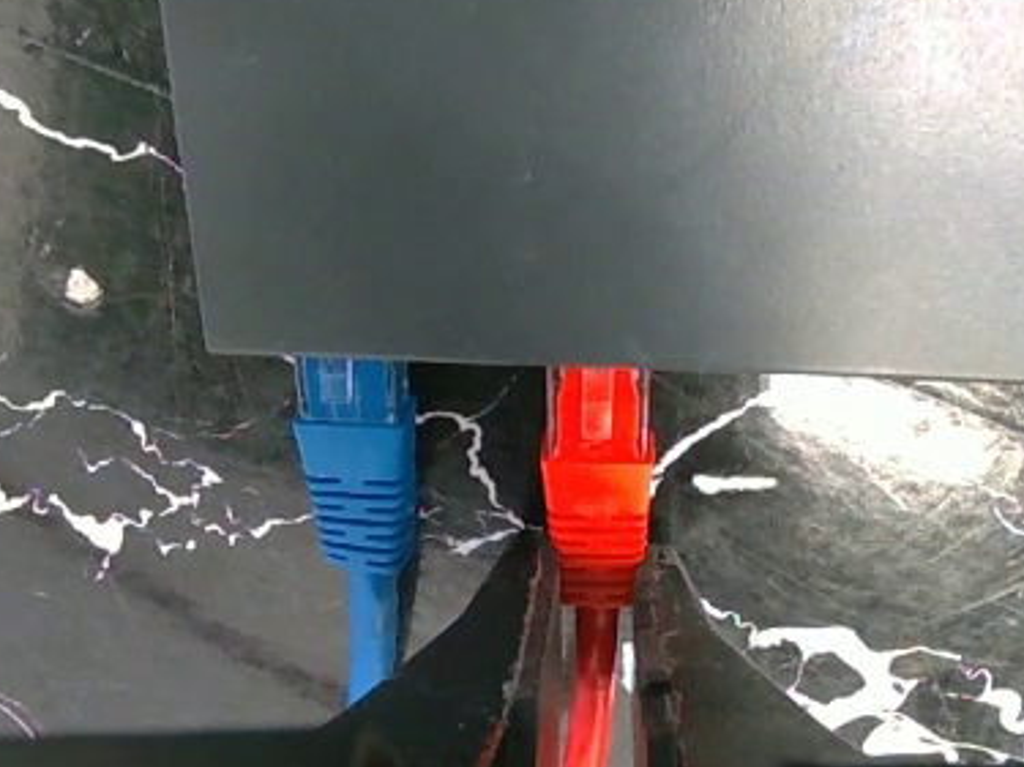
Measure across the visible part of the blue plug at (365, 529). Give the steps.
Actual span ≈ 1.2 cm
Opposite edges: (318, 529), (416, 529)
Span in pixels = 416 − 318 = 98 px
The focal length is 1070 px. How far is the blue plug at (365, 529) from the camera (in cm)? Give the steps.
Depth = focal length × actual span ÷ span in pixels = 1070 × 1.2 ÷ 98 = 13.1 cm
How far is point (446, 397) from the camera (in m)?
0.142
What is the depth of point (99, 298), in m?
0.136
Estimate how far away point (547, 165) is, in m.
0.103
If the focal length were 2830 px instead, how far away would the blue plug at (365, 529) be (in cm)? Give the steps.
Depth = focal length × actual span ÷ span in pixels = 2830 × 1.2 ÷ 98 = 34.7 cm
